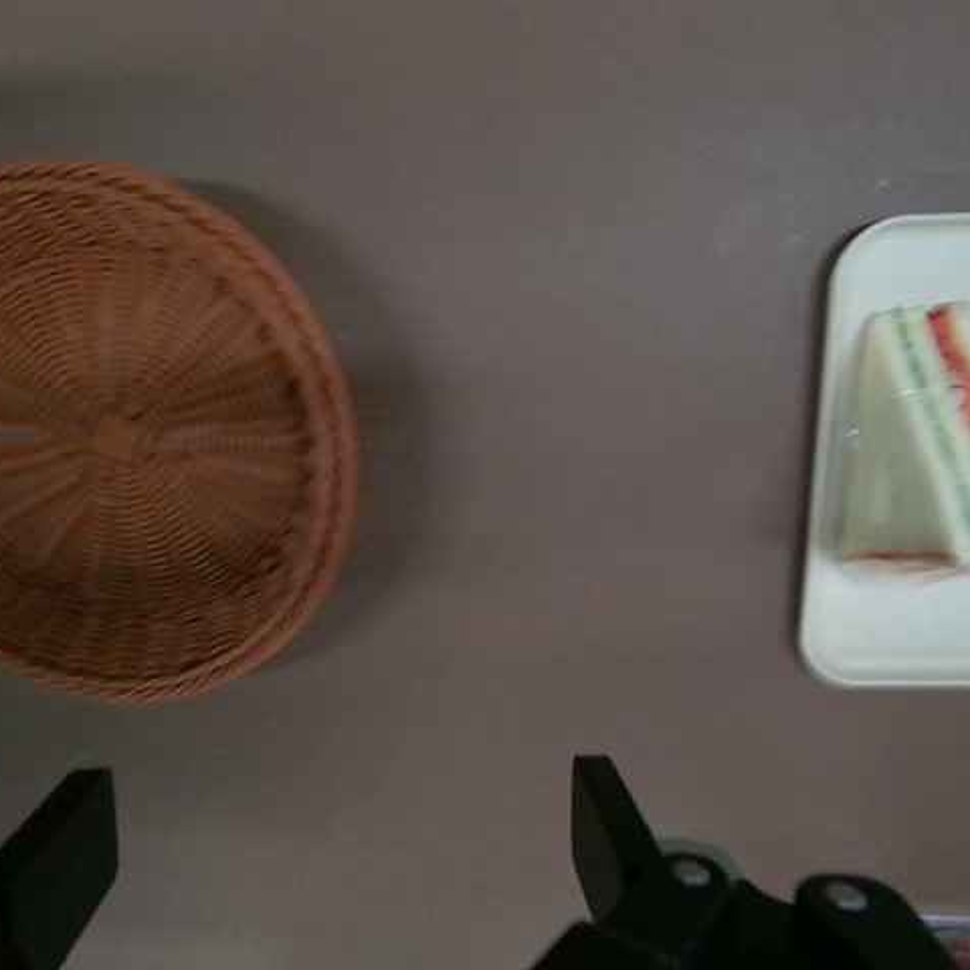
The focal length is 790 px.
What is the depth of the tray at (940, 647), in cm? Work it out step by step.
Real span ~ 26.9 cm
Edge pixels: (948, 215), (948, 686)
Span in the image = 686 - 215 = 471 px
Depth = focal length * real span / span in the image = 790 * 26.9 / 471 = 45.1 cm
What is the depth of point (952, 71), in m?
0.387
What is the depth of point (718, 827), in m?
0.508
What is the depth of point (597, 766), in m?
0.141
